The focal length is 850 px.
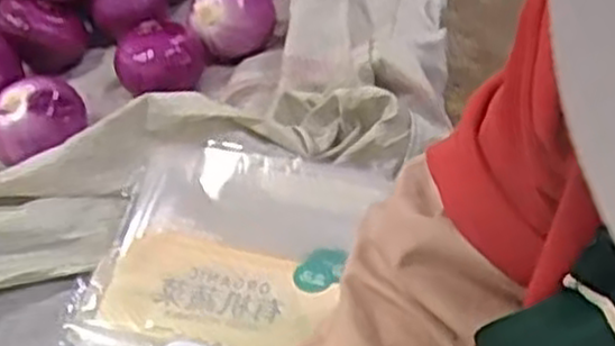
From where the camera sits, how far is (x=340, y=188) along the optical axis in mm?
697

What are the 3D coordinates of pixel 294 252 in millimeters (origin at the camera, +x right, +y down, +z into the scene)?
(-10, 64, 679)

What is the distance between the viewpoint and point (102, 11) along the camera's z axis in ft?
2.80

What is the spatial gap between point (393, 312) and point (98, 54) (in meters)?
0.56

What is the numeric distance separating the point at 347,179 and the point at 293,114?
0.08 metres

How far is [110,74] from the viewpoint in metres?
0.83

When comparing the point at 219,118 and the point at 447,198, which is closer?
the point at 447,198

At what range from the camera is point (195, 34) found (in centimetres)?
81.2

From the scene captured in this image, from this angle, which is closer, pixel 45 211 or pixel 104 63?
pixel 45 211

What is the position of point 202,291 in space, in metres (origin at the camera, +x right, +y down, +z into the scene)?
(-0.081, 0.092, 0.658)

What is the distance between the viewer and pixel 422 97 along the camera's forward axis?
0.74 m

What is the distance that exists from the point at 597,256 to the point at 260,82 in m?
0.53

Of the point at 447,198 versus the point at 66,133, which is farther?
the point at 66,133

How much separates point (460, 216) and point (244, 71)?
0.47 m

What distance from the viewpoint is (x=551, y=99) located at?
11.97 inches

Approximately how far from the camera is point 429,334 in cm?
38.8

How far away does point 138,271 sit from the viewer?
668mm

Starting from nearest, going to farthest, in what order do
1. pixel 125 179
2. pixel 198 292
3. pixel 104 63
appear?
pixel 198 292, pixel 125 179, pixel 104 63

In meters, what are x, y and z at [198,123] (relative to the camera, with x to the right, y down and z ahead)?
(-0.091, -0.041, 0.709)

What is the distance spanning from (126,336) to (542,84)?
41.3cm

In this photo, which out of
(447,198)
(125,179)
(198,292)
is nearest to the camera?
(447,198)

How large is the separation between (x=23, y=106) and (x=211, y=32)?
0.635 feet

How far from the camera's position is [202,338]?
0.62m
